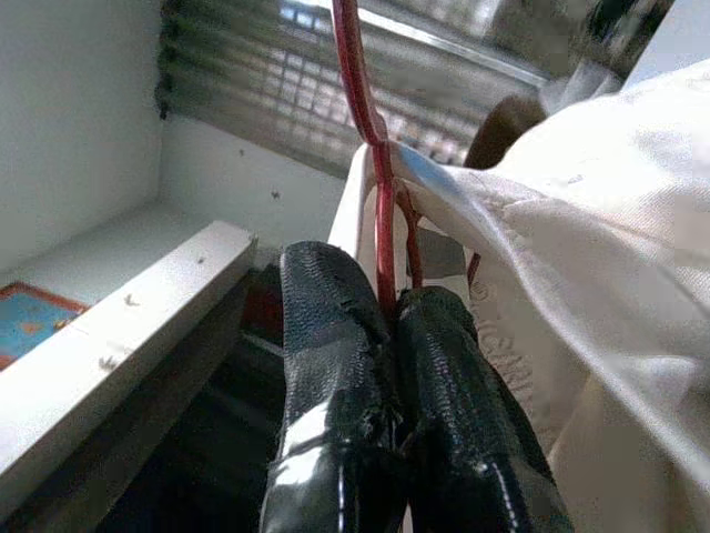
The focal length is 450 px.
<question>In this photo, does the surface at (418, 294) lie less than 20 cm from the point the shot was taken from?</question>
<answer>yes</answer>
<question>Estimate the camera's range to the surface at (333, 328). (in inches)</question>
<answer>about 2.6 in</answer>
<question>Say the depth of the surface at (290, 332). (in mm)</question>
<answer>about 72 mm</answer>
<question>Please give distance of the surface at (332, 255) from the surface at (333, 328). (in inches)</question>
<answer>about 0.7 in</answer>
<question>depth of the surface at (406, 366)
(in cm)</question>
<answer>about 6.9 cm</answer>
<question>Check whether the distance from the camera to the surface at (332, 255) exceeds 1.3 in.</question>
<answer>yes</answer>
